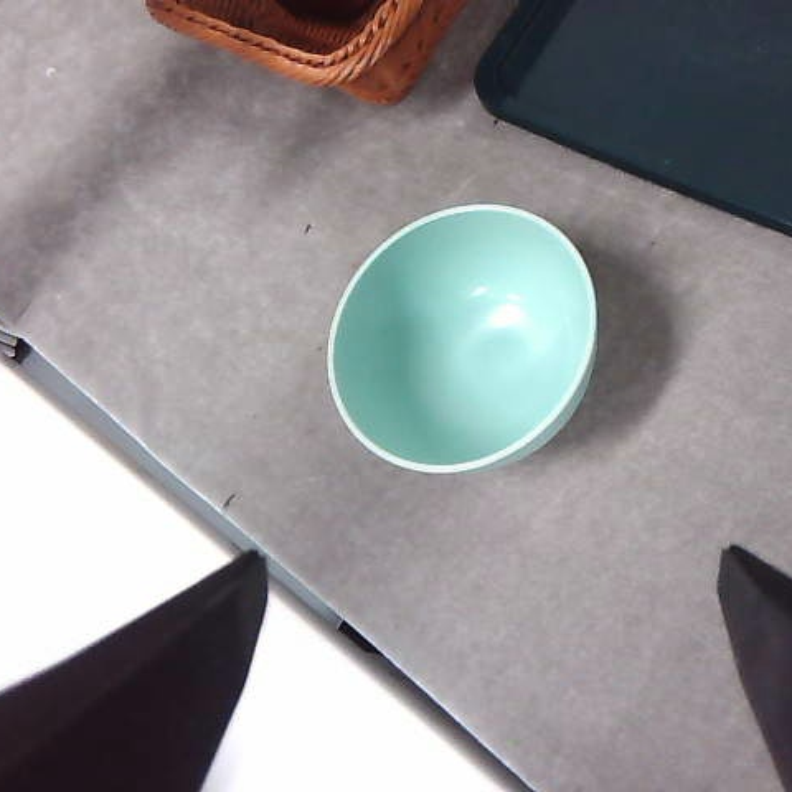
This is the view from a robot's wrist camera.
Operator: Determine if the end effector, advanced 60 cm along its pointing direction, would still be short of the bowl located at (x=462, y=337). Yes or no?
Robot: no
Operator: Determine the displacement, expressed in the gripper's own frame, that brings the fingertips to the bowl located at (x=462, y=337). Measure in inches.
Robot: Move the gripper 0.6 in to the left, 1.3 in down and 9.7 in forward.
